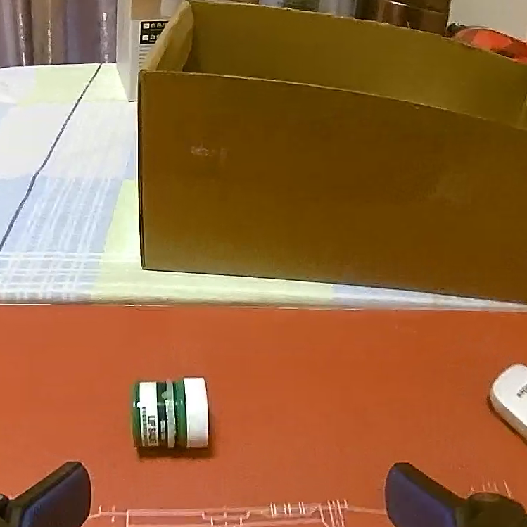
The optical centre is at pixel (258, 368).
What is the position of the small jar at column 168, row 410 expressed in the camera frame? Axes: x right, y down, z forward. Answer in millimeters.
(-30, 29, 220)
